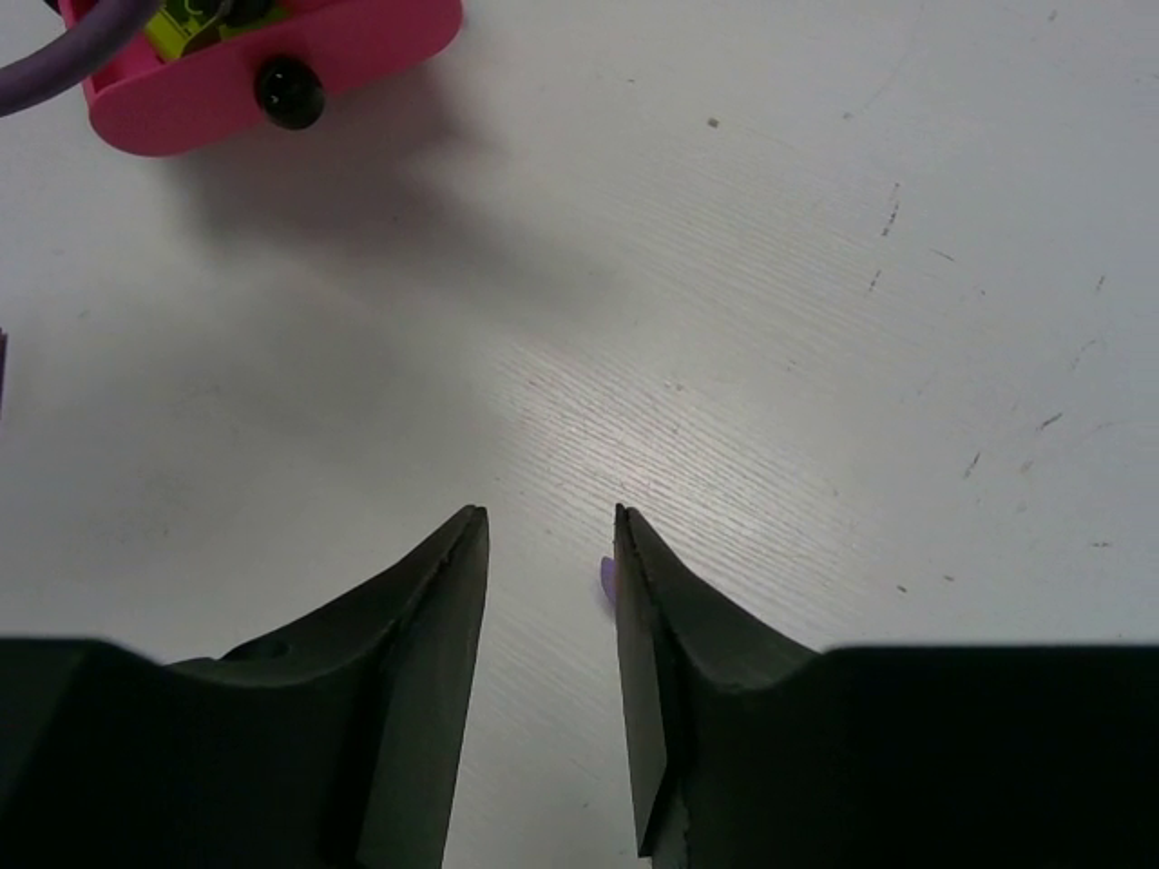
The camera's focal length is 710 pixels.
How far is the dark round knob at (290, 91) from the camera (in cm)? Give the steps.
Actual size ≈ 2.9 cm
Opposite edges: (266, 116), (311, 71)
Size in the image = √((311 - 266)² + (116 - 71)²) = 64 px
Distance = focal length × actual size / size in the image = 710 × 2.9 / 64 = 32.2 cm
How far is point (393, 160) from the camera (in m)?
0.410
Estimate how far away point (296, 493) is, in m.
0.362
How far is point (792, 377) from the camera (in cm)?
35.3
